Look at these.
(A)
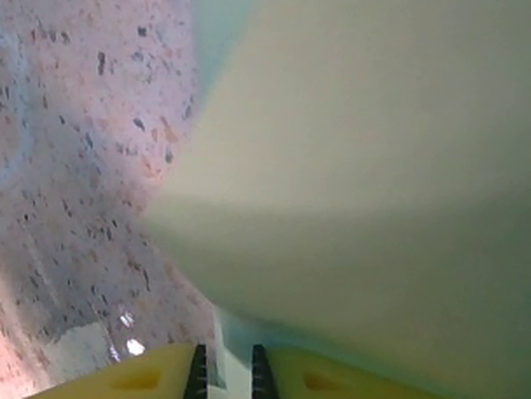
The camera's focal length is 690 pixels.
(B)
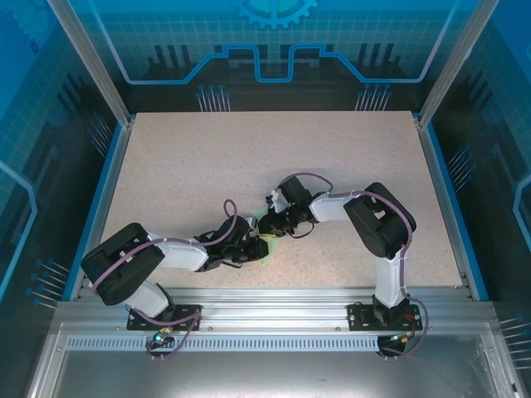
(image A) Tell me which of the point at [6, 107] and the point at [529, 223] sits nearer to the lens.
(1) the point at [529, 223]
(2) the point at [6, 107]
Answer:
1
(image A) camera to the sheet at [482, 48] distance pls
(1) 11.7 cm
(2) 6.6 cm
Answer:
2
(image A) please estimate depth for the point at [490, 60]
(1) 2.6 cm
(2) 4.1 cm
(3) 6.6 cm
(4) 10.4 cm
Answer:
3
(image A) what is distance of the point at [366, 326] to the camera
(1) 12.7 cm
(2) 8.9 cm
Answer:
2
